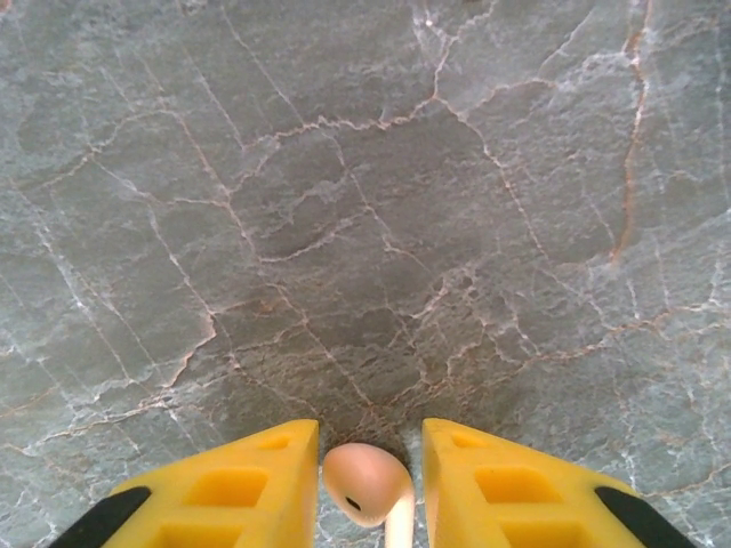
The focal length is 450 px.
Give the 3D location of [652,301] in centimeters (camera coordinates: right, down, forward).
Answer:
(5.3, 0.6, 8.3)

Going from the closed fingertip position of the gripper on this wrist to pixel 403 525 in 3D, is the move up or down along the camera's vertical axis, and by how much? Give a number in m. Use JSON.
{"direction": "down", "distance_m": 0.019}

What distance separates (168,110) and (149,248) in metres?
0.03

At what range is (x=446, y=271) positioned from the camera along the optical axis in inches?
3.24

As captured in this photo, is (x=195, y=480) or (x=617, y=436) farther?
(x=617, y=436)

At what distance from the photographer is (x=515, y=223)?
0.08 m

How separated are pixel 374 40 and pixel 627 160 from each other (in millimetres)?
47

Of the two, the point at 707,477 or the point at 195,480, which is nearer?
the point at 195,480

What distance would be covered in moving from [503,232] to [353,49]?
4.0 cm

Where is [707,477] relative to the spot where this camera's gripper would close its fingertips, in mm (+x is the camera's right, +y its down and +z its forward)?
(71, 9, 1)

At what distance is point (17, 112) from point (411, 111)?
0.07 m

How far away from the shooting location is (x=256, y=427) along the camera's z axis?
0.305 feet

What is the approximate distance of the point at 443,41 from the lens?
2.81 inches

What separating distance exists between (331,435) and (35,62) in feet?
0.28

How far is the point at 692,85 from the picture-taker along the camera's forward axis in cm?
7.2

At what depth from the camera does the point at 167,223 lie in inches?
3.19

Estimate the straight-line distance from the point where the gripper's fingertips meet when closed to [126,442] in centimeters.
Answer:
5.3

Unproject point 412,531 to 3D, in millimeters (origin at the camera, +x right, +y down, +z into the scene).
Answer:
(10, 59, 100)

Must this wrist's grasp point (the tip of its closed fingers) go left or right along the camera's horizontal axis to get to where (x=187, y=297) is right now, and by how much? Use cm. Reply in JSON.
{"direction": "left", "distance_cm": 3.5}

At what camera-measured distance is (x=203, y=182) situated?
79 mm

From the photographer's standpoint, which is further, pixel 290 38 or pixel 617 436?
pixel 617 436

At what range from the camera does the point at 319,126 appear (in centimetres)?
7.6

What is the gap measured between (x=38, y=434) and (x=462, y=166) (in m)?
0.10

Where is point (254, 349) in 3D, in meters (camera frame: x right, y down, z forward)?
(-0.023, 0.016, 0.088)

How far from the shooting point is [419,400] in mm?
90
